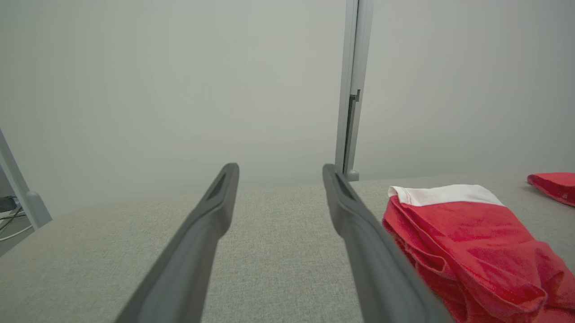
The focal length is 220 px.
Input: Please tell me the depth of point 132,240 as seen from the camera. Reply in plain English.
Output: Seen from the camera, point 132,240 lies at a depth of 11.6 inches.
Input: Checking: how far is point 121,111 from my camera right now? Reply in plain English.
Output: From the lens, point 121,111 is about 23.3 inches away.
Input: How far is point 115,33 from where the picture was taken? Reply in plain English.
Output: From where the picture was taken, point 115,33 is about 20.4 inches away.
